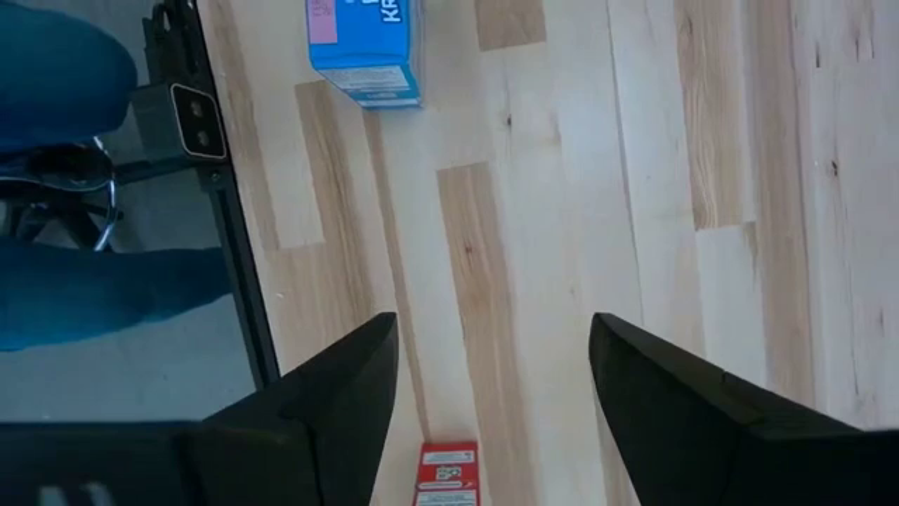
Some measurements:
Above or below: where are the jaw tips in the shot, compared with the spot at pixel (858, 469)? Above.
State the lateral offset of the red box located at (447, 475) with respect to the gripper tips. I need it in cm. 1.6 cm left.
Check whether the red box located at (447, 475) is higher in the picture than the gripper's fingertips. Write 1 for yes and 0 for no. 0.
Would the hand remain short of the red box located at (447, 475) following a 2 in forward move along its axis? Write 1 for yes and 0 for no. 1
